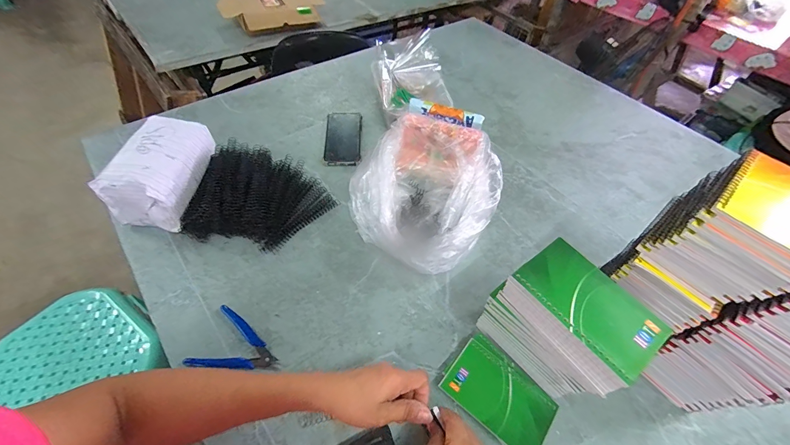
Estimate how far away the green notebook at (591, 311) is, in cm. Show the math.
Edges: (537, 254), (651, 359)
True size across the line of sight: about 15.3 cm
Size in the image = sqrt((651 - 537)^2 + (359 - 254)^2) = 155 px
Focal length: about 330 px
Depth = focal length * true size / size in the image = 330 * 15.3 / 155 = 32.6 cm
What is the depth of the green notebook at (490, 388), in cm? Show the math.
Edges: (455, 357), (546, 436)
True size across the line of sight: about 15.1 cm
Size in the image = sqrt((546 - 455)^2 + (436 - 357)^2) = 121 px
Depth = focal length * true size / size in the image = 330 * 15.1 / 121 = 41.2 cm
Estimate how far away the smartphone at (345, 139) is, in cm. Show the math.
Edges: (342, 112), (342, 165)
True size across the line of sight: about 11.7 cm
Size in the image = 165 - 112 = 53 px
Depth = focal length * true size / size in the image = 330 * 11.7 / 53 = 72.8 cm
